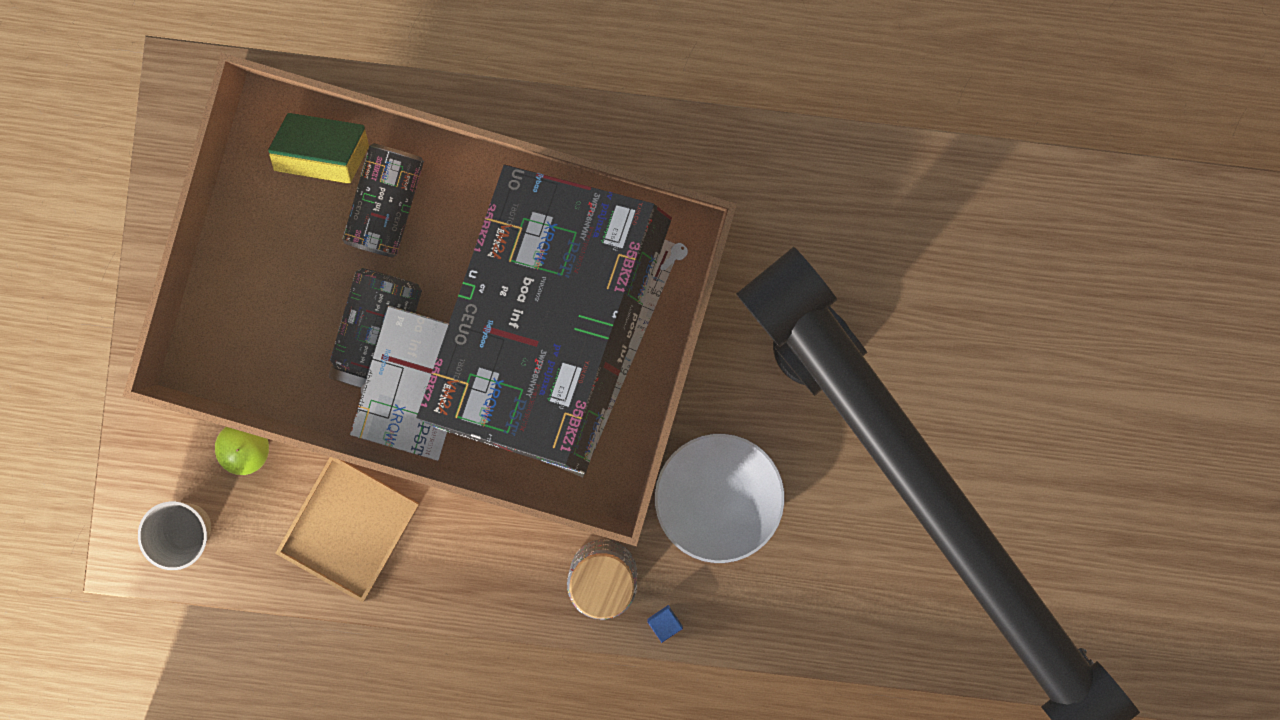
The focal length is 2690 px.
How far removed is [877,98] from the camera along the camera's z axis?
3775 millimetres

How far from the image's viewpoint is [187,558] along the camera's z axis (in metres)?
3.125

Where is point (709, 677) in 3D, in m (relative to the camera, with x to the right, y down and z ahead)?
(0.098, 0.449, 3.805)

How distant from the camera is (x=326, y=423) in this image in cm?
318.5

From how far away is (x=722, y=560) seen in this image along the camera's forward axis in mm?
3151

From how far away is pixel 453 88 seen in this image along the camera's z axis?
3174 millimetres

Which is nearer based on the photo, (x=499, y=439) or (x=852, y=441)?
(x=499, y=439)

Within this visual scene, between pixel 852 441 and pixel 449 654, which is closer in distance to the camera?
pixel 852 441

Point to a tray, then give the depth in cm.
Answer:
(347, 528), 319.0 cm

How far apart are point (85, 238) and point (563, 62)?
71.5 centimetres

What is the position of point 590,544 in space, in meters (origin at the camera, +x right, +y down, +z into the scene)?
(-0.058, 0.216, 3.157)

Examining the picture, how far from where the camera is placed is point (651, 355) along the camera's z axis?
3.182 metres

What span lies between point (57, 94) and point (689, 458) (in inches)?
46.07

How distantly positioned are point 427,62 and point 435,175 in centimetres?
63.4

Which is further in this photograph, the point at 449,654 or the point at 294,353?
the point at 449,654

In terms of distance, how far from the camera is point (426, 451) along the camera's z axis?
9.986 feet

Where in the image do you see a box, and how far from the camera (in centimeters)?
(545, 317), 295.3 centimeters

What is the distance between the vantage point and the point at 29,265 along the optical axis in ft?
12.416

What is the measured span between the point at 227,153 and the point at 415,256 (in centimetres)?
25.2
